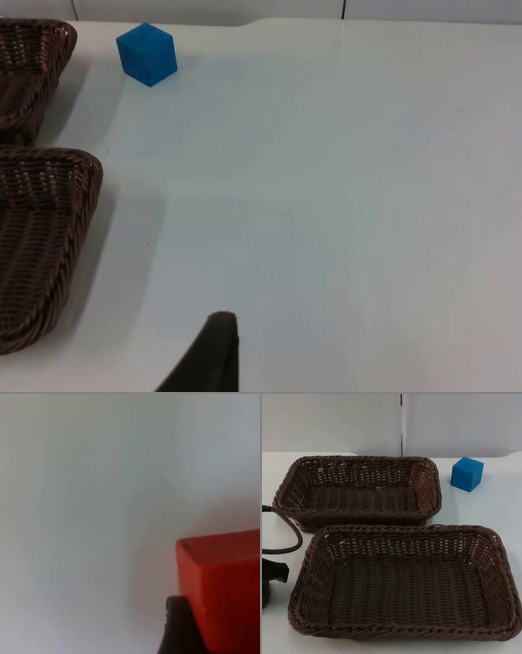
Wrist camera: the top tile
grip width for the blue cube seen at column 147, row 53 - 7.4 cm.
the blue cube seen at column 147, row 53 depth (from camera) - 59.3 cm.
